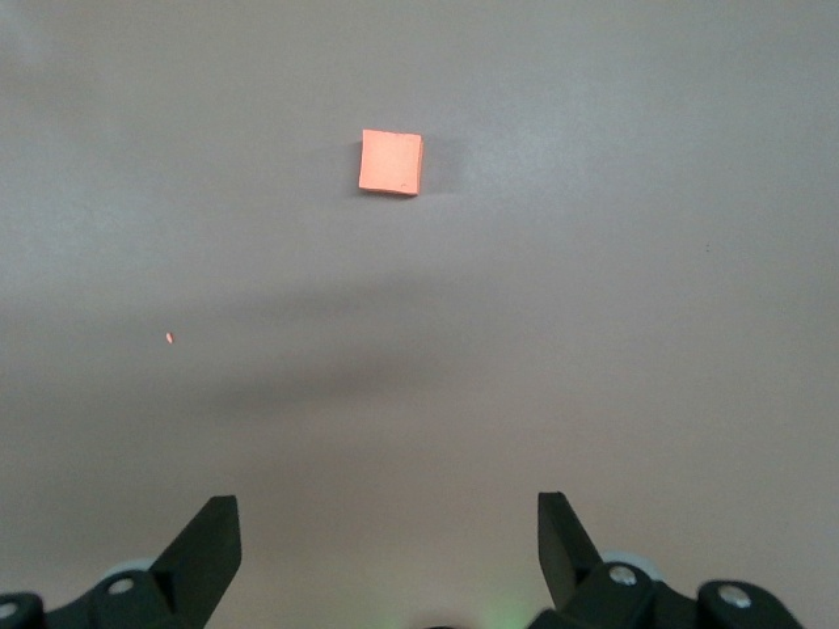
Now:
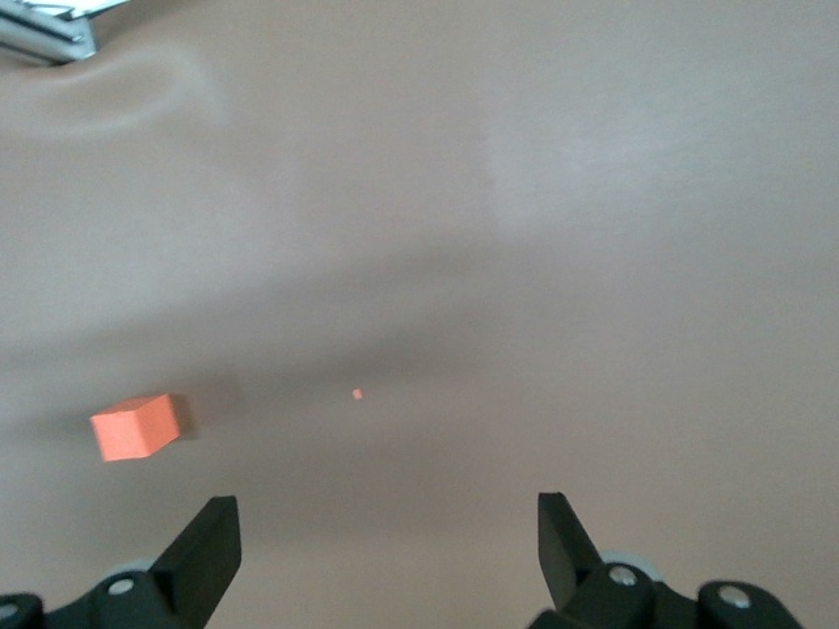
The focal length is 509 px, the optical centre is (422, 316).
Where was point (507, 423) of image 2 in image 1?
[311, 365]
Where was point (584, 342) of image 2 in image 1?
[376, 291]
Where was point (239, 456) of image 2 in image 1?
[50, 398]
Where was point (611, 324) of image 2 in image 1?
[399, 275]
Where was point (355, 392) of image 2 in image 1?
[170, 334]
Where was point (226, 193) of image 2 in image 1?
[40, 131]
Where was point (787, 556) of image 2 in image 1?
[543, 481]
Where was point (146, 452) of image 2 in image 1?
out of view
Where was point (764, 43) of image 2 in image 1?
[517, 44]
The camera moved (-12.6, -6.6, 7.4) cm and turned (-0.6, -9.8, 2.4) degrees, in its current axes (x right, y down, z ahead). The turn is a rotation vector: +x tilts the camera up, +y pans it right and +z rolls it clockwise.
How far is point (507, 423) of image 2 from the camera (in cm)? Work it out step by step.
Same point in image 1: (311, 365)
Lens distortion: small
Corrected for the turn = (311, 365) rotated by (0.6, 9.8, -2.4) degrees = (402, 361)
Parallax in x = 402 - 507 = -105 px
Pixels from centre = 402 - 422 = -20 px
Depth = (focal length * move right - pixels from centre * move ahead) / parallax = (509 * (-12.6) - (-20) * 7.4) / (-105) = (-6413.4 - (-148)) / (-105) = -6265.4 / (-105) = 59.7 cm
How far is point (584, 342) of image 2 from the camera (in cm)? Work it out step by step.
Same point in image 1: (376, 291)
Lens distortion: small
Corrected for the turn = (376, 291) rotated by (0.6, 9.8, -2.4) degrees = (462, 286)
Parallax in x = 462 - 584 = -122 px
Pixels from centre = 462 - 422 = 40 px
Depth = (focal length * move right - pixels from centre * move ahead) / parallax = (509 * (-12.6) - 40 * 7.4) / (-122) = (-6413.4 - 296) / (-122) = -6709.4 / (-122) = 55.0 cm
